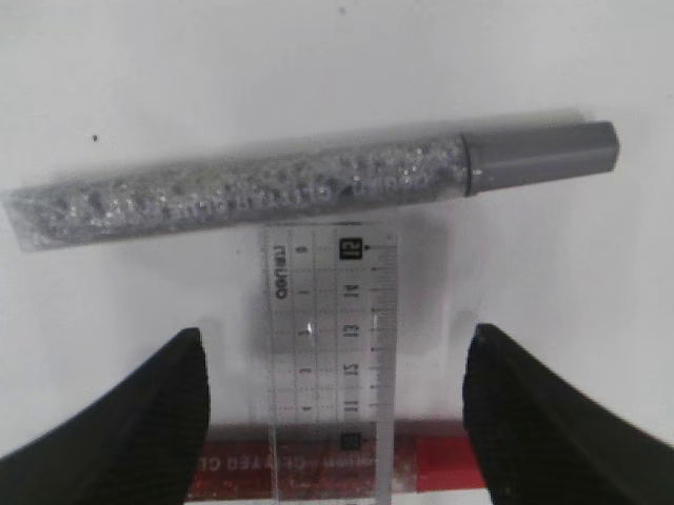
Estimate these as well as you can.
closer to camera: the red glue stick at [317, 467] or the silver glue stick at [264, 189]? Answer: The silver glue stick
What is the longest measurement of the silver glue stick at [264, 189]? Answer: 12.9 cm
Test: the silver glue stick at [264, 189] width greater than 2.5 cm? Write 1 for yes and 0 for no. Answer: 0
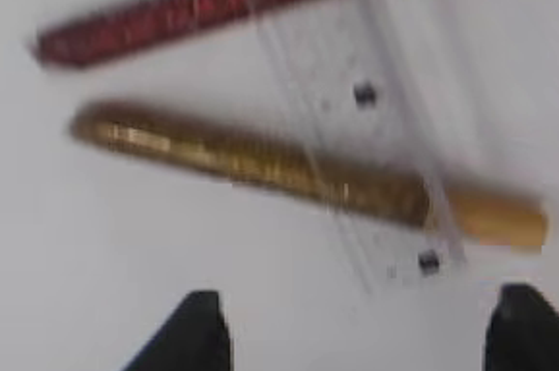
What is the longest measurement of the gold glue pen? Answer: 13.0 cm
